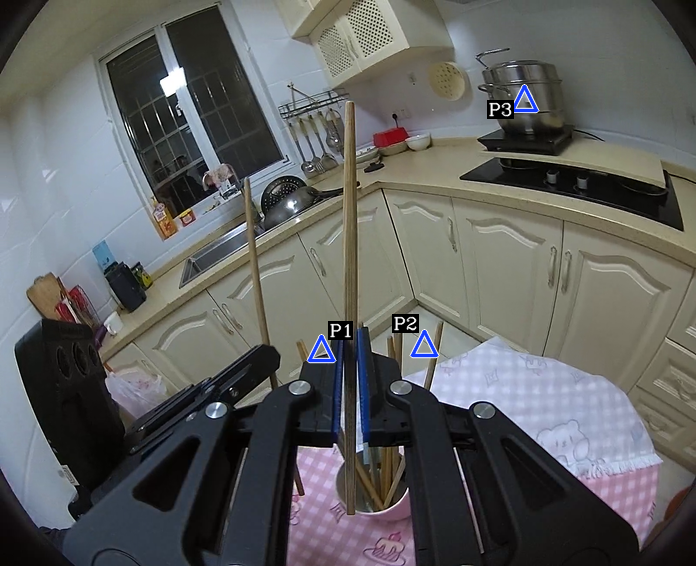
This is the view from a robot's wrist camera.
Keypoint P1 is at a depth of 129 cm.
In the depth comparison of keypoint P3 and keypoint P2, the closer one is keypoint P3.
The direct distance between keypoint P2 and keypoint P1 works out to 52 cm.
